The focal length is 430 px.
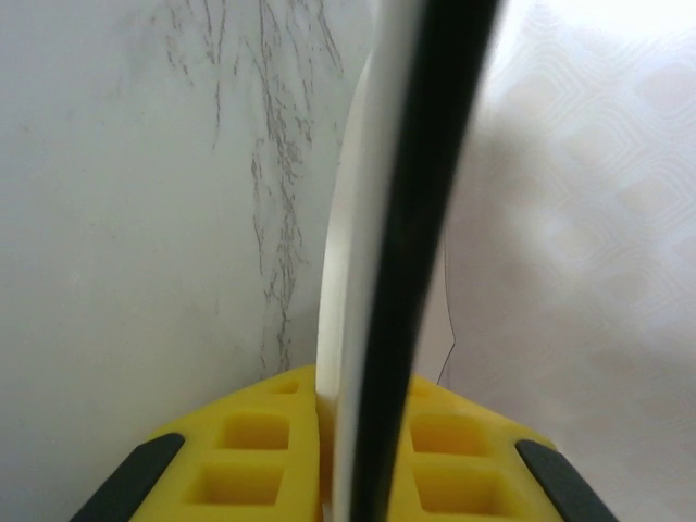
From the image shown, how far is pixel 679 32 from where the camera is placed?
224 mm

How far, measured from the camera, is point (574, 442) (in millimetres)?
354

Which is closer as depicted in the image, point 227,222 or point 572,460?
point 227,222

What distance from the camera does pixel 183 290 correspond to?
0.083 meters

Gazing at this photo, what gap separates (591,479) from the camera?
14.26 inches

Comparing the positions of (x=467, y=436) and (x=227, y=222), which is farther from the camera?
(x=227, y=222)

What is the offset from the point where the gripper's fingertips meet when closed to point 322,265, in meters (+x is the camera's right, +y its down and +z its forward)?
(-0.009, -0.028, 0.041)

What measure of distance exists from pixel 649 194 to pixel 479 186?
0.102m

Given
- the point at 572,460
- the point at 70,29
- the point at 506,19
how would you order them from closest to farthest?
the point at 70,29 → the point at 506,19 → the point at 572,460

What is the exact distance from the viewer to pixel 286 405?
0.074m

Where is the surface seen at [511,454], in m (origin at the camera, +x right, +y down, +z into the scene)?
(0.024, 0.028, 0.060)

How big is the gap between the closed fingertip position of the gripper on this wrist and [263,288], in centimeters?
3.4

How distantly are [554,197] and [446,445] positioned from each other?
25.7 cm

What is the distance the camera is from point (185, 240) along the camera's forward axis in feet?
0.269

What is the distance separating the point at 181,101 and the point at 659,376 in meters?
0.357

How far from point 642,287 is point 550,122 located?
12.7 cm

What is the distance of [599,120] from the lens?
25.4cm

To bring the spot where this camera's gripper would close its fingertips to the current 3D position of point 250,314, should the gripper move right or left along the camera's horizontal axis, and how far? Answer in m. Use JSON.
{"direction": "left", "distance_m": 0.024}

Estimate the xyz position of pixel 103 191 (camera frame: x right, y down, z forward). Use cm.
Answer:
(-3.8, -1.0, 6.6)

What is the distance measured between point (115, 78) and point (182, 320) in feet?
0.144

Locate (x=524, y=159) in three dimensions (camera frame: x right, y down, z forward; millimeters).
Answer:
(118, -66, 281)

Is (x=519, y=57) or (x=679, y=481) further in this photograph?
(x=679, y=481)

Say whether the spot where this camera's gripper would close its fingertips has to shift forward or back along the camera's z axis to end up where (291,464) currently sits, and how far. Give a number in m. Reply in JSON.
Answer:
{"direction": "back", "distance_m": 0.037}

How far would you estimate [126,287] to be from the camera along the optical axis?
7.1 centimetres

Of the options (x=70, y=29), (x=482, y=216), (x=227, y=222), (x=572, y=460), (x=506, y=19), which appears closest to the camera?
(x=70, y=29)

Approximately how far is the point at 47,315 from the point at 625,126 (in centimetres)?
29.5

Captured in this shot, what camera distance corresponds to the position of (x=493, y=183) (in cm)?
29.6
